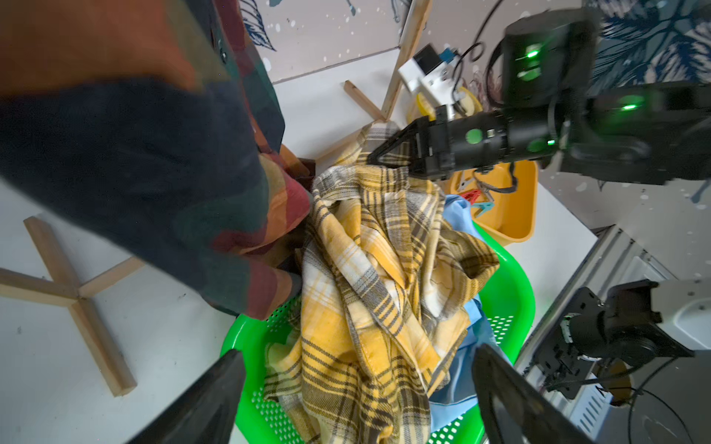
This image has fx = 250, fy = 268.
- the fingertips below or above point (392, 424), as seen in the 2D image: Above.
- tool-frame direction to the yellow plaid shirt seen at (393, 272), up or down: Down.
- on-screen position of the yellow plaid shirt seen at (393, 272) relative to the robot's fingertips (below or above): Above.
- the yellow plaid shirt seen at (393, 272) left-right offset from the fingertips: Right 1.7in.
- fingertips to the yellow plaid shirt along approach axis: 5.8in.
